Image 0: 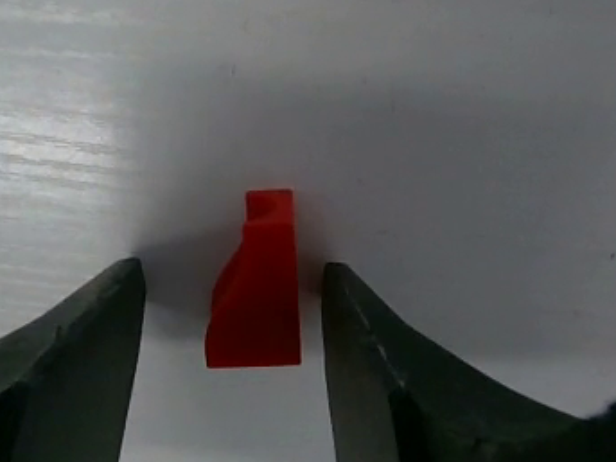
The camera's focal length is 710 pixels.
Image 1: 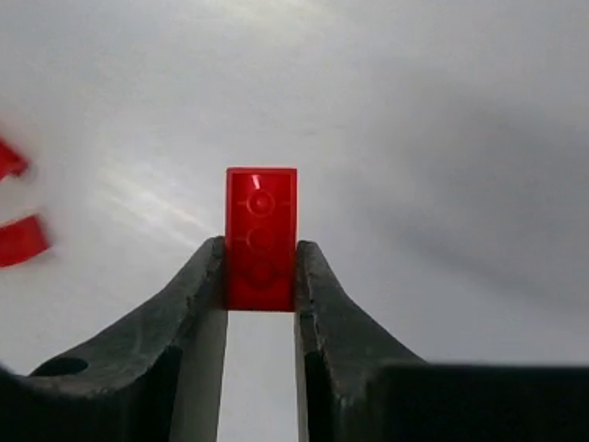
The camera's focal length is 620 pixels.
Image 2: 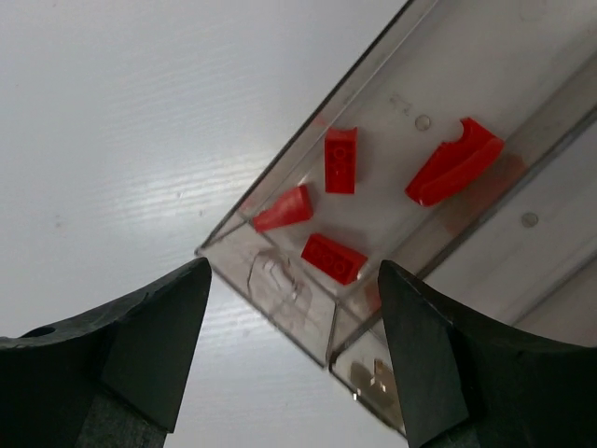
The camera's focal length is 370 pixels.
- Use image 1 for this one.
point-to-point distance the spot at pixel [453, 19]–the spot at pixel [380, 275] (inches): 3.9
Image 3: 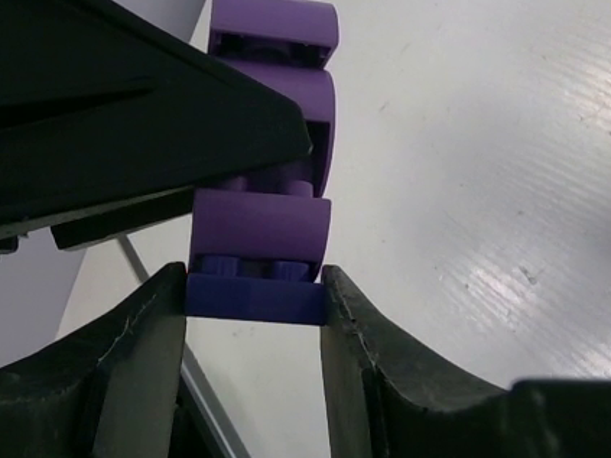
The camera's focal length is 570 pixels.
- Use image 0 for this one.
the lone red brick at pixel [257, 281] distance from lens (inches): 5.4
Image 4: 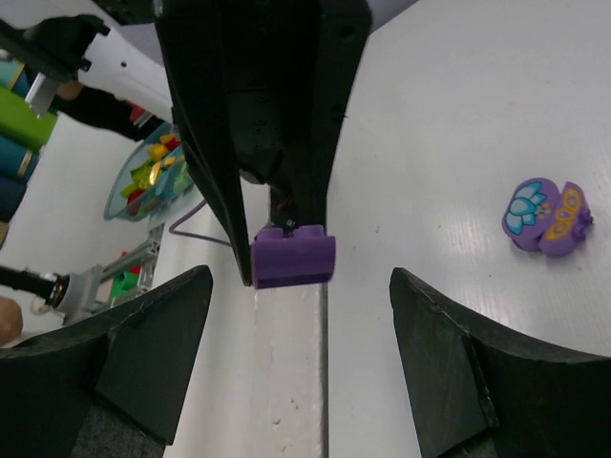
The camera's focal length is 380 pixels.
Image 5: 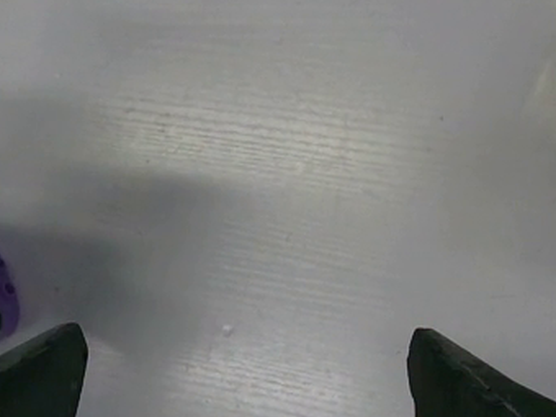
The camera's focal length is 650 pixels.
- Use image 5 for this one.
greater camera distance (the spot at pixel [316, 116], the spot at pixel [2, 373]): spot at pixel [316, 116]
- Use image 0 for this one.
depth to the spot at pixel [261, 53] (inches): 5.0
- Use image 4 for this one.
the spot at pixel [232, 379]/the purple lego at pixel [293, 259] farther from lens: spot at pixel [232, 379]
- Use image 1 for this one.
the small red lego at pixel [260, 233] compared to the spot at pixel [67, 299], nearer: small red lego at pixel [260, 233]
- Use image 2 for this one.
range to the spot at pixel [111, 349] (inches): 3.0
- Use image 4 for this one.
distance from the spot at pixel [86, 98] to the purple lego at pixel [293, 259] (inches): 59.2
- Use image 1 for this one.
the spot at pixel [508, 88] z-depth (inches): 8.6
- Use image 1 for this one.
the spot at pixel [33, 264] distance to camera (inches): 10.2
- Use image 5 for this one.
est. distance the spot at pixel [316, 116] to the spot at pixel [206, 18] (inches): 3.1
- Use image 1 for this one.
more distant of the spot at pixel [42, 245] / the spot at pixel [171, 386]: spot at pixel [42, 245]
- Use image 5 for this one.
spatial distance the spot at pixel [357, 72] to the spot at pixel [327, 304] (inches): 4.3
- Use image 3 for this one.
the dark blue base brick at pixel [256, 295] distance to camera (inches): 5.2
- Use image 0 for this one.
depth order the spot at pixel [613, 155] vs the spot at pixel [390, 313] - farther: spot at pixel [613, 155]
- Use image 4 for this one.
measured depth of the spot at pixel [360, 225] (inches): 20.1
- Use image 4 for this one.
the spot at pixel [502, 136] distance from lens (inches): 16.4
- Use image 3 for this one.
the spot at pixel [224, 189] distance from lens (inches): 5.2
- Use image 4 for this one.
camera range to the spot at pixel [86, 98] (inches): 52.1
